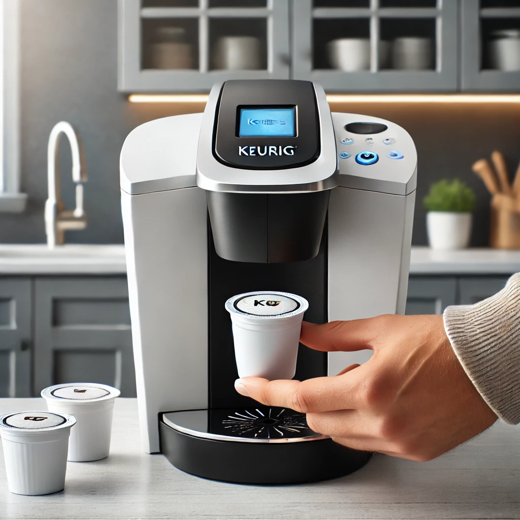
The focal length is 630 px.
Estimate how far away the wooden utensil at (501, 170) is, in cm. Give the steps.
Edge pixels: (495, 150), (509, 195)
True size ≈ 17.7 cm
Size in pixels = √((509 − 495)² + (195 − 150)²) = 47 px
Distance = focal length × true size ÷ size in pixels = 630 × 17.7 ÷ 47 = 237.3 cm
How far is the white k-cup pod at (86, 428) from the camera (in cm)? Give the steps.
Edge pixels: (41, 394), (120, 394)
True size ≈ 8.2 cm
Size in pixels = 120 − 41 = 79 px
Distance = focal length × true size ÷ size in pixels = 630 × 8.2 ÷ 79 = 65.4 cm
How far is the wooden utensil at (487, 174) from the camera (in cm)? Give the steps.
Edge pixels: (476, 161), (499, 192)
True size ≈ 14.5 cm
Size in pixels = √((499 − 476)² + (192 − 161)²) = 39 px
Distance = focal length × true size ÷ size in pixels = 630 × 14.5 ÷ 39 = 234.2 cm
